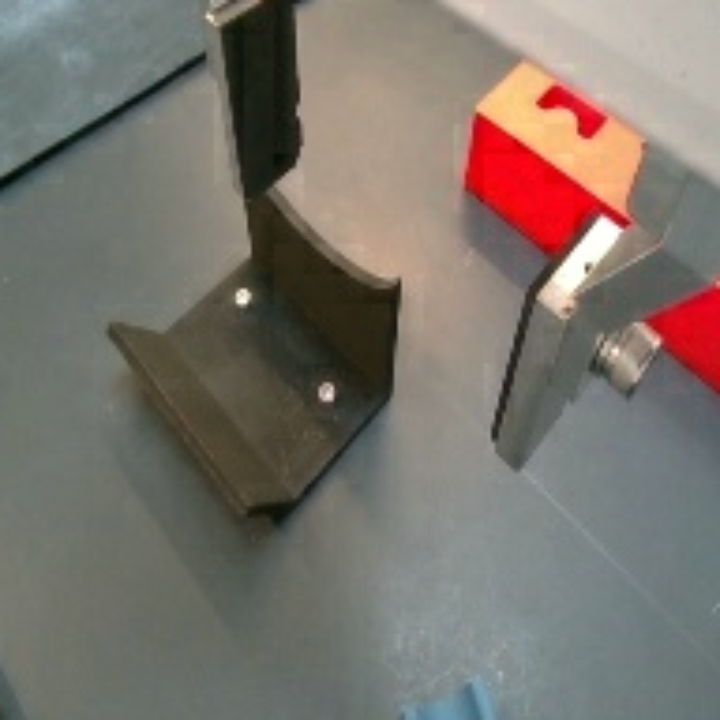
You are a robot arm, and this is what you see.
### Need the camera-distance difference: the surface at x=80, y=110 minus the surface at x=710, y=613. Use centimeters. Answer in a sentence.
From the viewpoint, the surface at x=80, y=110 is farther than the surface at x=710, y=613 by approximately 15.2 centimeters.

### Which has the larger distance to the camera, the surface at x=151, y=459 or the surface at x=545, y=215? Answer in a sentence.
Of the surface at x=151, y=459 and the surface at x=545, y=215, the one with the larger depth is the surface at x=545, y=215.

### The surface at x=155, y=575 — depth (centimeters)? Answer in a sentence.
The surface at x=155, y=575 sits 29.2 centimeters from the camera.

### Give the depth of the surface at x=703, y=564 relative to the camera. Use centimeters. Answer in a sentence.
The camera sees the surface at x=703, y=564 at a depth of 29.9 centimeters.

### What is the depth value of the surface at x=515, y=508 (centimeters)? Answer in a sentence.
Along the camera's viewing axis, the surface at x=515, y=508 is 31.3 centimeters out.

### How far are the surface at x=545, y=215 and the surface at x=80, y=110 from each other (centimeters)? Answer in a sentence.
The straight-line distance between the surface at x=545, y=215 and the surface at x=80, y=110 is 34.3 centimeters.

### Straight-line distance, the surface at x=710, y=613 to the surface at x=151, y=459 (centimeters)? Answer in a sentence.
As the crow flies, the surface at x=710, y=613 to the surface at x=151, y=459 is 29.7 centimeters.

